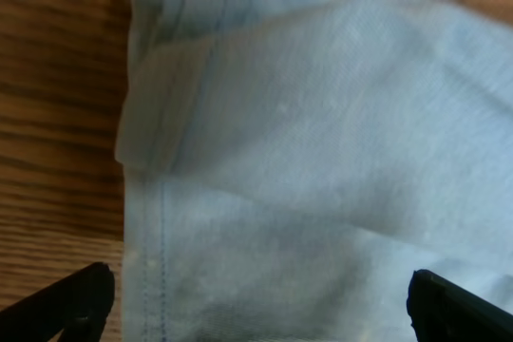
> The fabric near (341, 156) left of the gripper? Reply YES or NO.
NO.
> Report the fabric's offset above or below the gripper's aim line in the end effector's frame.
28 mm up.
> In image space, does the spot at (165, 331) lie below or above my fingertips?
Below.
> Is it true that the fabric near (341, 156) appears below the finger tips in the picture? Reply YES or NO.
NO.
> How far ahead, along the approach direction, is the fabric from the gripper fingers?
Around 33 mm.
